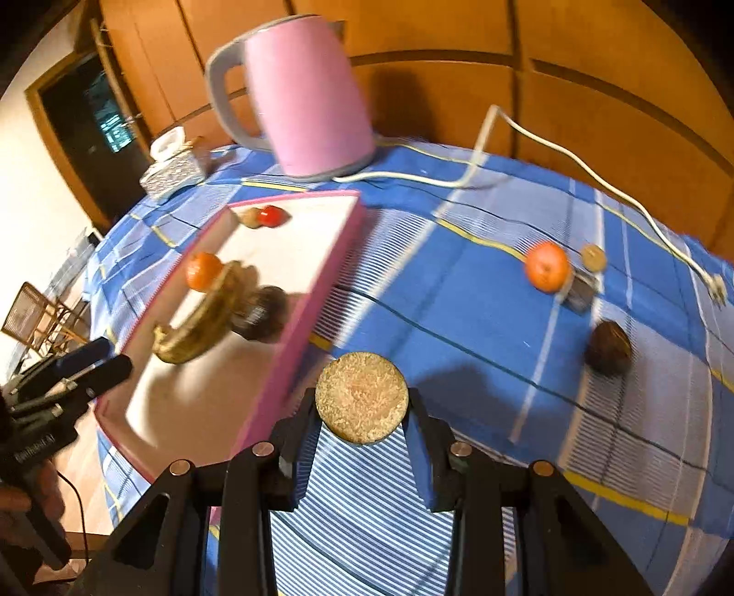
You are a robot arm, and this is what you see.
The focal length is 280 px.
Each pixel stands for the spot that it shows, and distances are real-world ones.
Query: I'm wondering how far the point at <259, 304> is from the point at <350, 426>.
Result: approximately 124 millimetres
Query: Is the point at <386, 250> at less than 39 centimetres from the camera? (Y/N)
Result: Y
